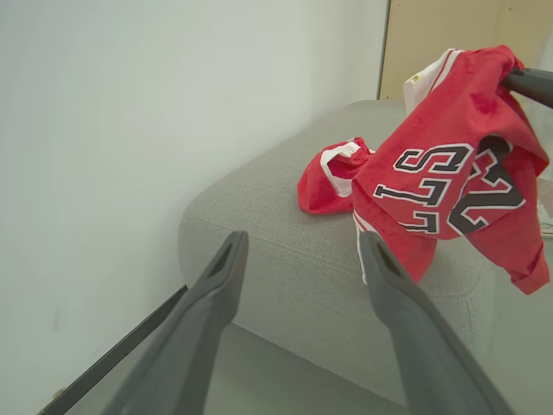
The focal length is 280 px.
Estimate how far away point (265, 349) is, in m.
0.613
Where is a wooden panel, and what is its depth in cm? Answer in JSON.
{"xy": [448, 29], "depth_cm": 145.2}
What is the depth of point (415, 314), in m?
0.069
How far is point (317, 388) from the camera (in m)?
0.546
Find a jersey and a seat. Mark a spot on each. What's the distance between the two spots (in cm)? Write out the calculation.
Jersey: pixel (448, 173), depth: about 20.8 cm
Seat: pixel (264, 230), depth: about 44.2 cm
Gap across the image: about 18.6 cm
Depth gap = 44.2 - 20.8 = 23.4 cm
Total distance = sqrt(gap across the image^2 + depth gap^2) = sqrt(18.6^2 + 23.4^2) = 29.9 cm
